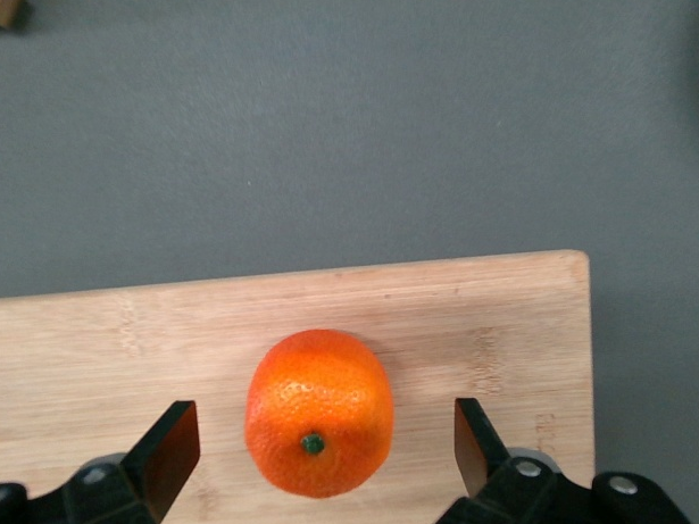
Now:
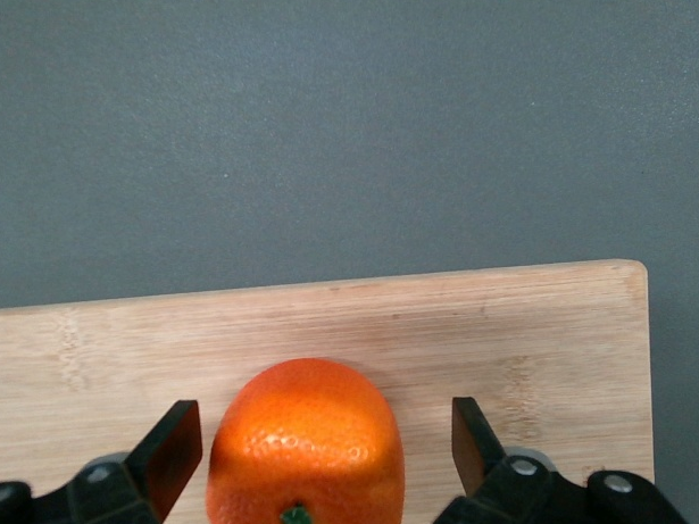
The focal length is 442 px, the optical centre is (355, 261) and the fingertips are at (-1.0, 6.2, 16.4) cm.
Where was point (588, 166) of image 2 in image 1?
[545, 173]
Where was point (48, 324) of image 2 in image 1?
[110, 304]
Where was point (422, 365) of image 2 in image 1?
[408, 335]
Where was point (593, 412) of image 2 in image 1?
[545, 371]
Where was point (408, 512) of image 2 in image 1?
[397, 451]
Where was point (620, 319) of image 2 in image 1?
[566, 298]
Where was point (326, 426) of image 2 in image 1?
[334, 375]
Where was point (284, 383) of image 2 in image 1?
[300, 347]
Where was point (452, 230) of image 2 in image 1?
[434, 226]
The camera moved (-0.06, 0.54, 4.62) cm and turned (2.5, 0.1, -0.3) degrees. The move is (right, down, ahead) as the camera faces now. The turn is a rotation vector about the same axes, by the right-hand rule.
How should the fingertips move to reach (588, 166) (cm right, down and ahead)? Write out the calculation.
Match in image 1: (545, 173)
Lens distortion: small
With the camera's turn undone = (545, 173) rotated by (-2.5, -0.1, 0.3) degrees = (543, 194)
Shift in x = 543 − 588 = -45 px
Pixels from centre = 543 − 355 = 188 px
Depth = (focal length × move right − pixels from centre × move ahead) ÷ shift = (442 × (-0.06) − 188 × 4.62) ÷ (-45) = (-26.52 − 868.56) ÷ (-45) = -895.08 ÷ (-45) = 19.9 cm
Right of the camera = (x − centre x) × depth ÷ focal length = (588 − 355) × 19.9 ÷ 442 = 10.5 cm
Down from the camera = (y − centre y) × depth ÷ focal length = (166 − 261) × 19.9 ÷ 442 = -4.3 cm
From the fingertips = (right, down, depth) − fingertips = (10.5, -4.3, 19.9) − (-1.0, 6.2, 16.4) = (11.5, -10.5, 3.5) cm
Between the fingers? no
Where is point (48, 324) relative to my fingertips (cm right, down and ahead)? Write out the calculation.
Match in image 1: (110, 304)
Lens distortion: small
With the camera's turn undone = (110, 304) rotated by (-2.5, -0.1, 0.3) degrees = (107, 322)
Shift in x = 107 − 48 = 59 px
Pixels from centre = 107 − 355 = -248 px
Depth = (focal length × move right − pixels from centre × move ahead) ÷ shift = (442 × (-0.06) − (-248) × 4.62) ÷ 59 = (-26.52 − (-1145.76)) ÷ 59 = 1119.24 ÷ 59 = 19.0 cm
Right of the camera ≈ -13.4 cm
Down from the camera ≈ 2.7 cm
From the fingertips = (right, down, depth) − fingertips = (-13.4, 2.7, 19.0) − (-1.0, 6.2, 16.4) = (-12.4, -3.5, 2.6) cm
Between the fingers? no
